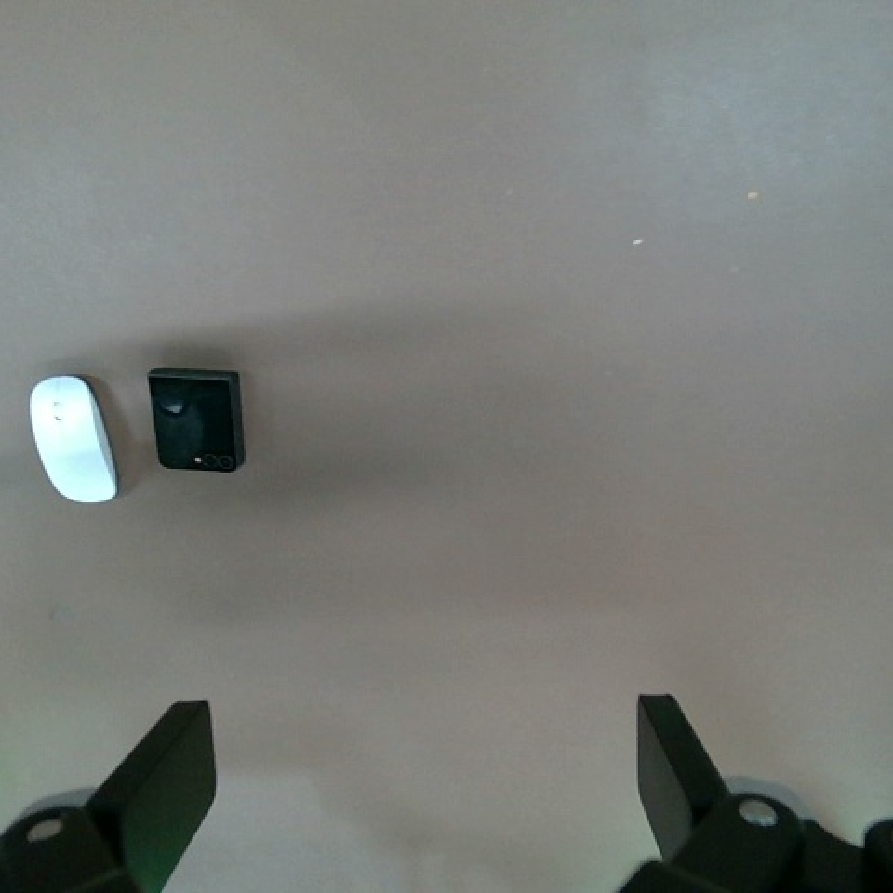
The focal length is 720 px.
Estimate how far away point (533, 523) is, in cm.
60.0
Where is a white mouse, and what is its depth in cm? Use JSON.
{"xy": [66, 417], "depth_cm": 59.6}
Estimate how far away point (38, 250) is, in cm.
57.7
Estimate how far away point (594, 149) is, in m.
0.504
